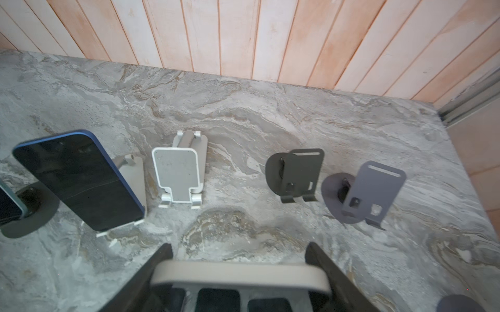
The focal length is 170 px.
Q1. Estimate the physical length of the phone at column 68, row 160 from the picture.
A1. 14.5 centimeters

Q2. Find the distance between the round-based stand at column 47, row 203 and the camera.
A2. 29.0 centimeters

